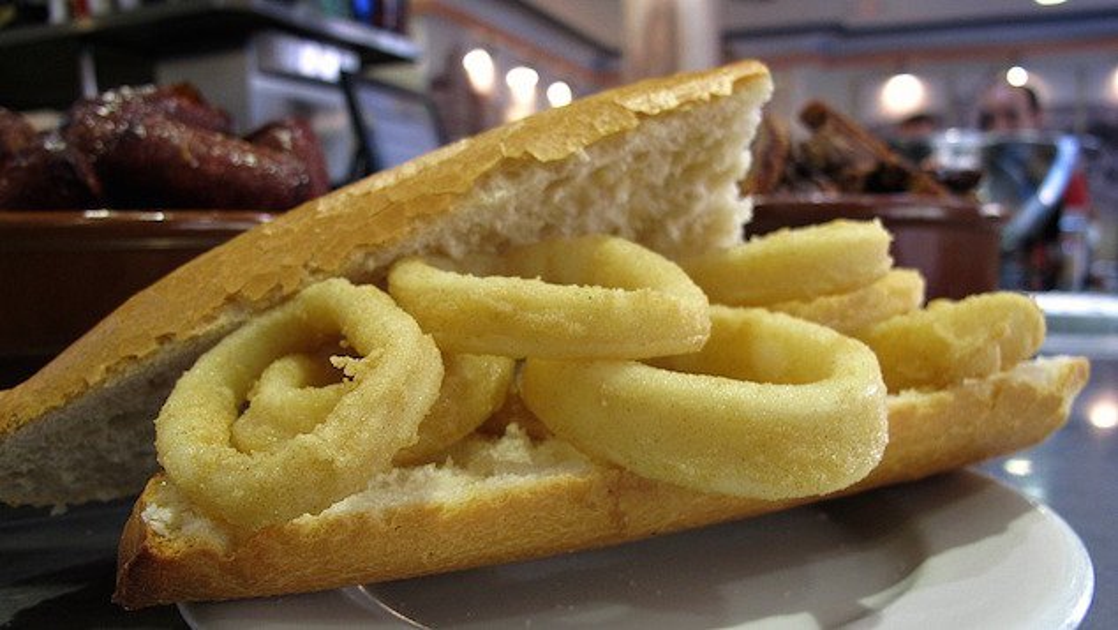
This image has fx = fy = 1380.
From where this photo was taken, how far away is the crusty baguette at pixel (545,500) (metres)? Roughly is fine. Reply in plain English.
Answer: It's 0.26 m away.
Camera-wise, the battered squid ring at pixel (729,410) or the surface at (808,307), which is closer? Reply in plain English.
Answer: That would be the battered squid ring at pixel (729,410).
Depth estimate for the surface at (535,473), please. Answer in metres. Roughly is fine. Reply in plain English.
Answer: The camera is 0.26 m from the surface at (535,473).
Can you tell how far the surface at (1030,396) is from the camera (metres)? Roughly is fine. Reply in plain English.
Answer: It's about 0.31 m away.
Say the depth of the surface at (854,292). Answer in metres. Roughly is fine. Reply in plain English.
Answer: About 0.30 m from the camera.
